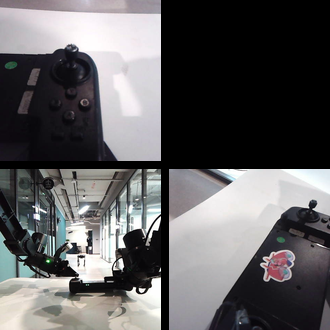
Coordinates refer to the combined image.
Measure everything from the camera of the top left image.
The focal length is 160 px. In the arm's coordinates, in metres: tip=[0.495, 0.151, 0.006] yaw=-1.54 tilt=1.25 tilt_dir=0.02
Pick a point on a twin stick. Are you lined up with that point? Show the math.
Twin stick: pixel (71, 52)
Where the gripper would land if lowered straight down: (68, 142)
Gap right in the picture ≈ 0.000 m
Gap up in the picture ≈ 0.040 m
Picture right, in the arm's axes = (cos(yaw), sin(yaw)) = (cos(-1.54), sin(-1.54)) = (0.031, -1.000)
Picture up, in the arm's axes = (-sin(yaw), cos(yaw)) = (1.000, 0.031)
Move = gap right × picture right + gap up × picture up = 0.000 × (0.031, -1.000) + 0.040 × (1.000, 0.031) = (0.040, 0.001) m
New position = tip + move = (0.495, 0.151) + (0.040, 0.001) = (0.535, 0.152) m
Length of the move = √(0.040² + 0.001²) = 0.040 m
Lined up (within 0.02 m)? 0.040 ≥ 0.02, so no
